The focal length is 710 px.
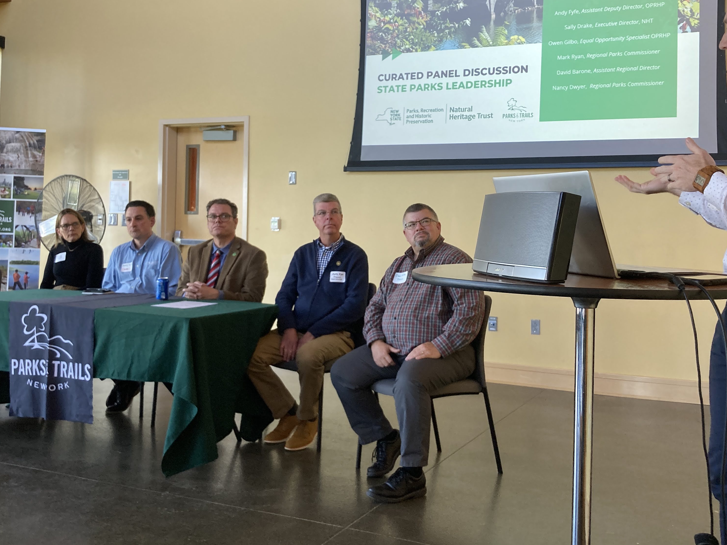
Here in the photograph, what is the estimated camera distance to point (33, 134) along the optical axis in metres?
6.33

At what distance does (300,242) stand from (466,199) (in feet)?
4.69

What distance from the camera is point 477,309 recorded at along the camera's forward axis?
2.94m

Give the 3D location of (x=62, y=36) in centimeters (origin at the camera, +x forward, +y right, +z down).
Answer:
(658, -278, -219)

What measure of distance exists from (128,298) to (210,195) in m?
2.76

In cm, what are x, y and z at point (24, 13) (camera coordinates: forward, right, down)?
(676, -321, -246)

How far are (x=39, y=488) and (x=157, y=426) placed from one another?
2.92ft

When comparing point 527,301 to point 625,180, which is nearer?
point 625,180

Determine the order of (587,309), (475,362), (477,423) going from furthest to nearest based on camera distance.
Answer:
(477,423), (475,362), (587,309)

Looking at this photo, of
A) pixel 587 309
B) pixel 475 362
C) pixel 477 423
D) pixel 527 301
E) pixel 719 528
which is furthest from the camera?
pixel 527 301

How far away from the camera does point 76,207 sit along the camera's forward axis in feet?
21.2

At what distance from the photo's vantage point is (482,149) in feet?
16.3

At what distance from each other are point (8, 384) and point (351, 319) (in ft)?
6.17

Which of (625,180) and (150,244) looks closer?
(625,180)

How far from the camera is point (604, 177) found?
4635mm

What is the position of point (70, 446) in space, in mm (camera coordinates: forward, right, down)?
(3345, -1335, 790)

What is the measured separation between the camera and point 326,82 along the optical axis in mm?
5507

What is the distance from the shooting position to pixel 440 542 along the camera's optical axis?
7.63 ft

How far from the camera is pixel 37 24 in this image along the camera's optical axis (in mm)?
6694

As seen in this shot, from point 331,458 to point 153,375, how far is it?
2.83 ft

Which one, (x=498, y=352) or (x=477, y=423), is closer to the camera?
(x=477, y=423)

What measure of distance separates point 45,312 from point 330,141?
2.86 meters

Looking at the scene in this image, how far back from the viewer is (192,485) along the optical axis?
9.29 ft
